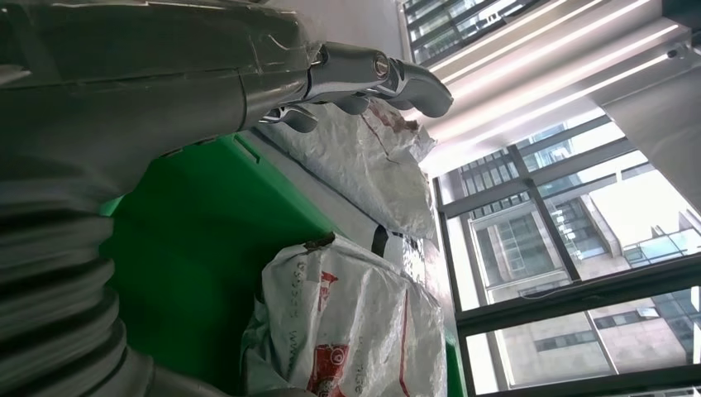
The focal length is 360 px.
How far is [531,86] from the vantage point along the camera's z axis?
355.3 centimetres

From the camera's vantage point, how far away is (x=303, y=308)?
208 mm

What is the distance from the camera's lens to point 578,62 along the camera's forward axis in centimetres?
340.4

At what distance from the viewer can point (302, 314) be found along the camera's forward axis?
207 millimetres

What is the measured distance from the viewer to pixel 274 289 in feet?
0.703

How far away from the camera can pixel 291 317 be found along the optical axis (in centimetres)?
20.7

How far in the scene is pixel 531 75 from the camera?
3554mm

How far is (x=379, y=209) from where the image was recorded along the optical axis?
42.7cm
